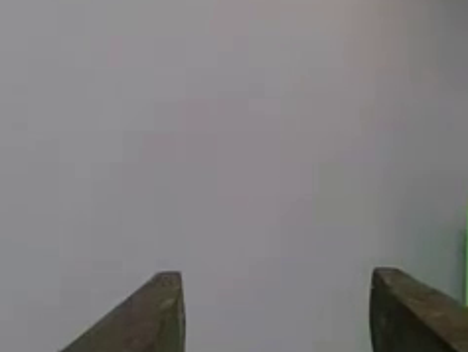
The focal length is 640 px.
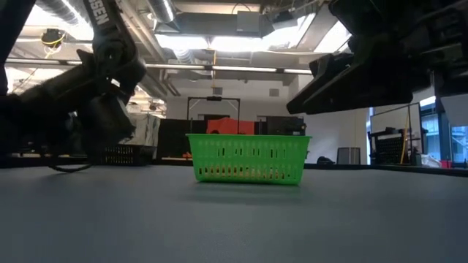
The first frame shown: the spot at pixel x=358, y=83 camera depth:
0.28m
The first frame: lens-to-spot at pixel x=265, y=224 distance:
0.22m
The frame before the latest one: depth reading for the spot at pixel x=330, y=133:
0.26m
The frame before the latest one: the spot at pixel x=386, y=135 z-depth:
0.26m
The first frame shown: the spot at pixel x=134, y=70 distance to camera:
0.26m
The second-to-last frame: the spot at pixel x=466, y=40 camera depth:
0.32m
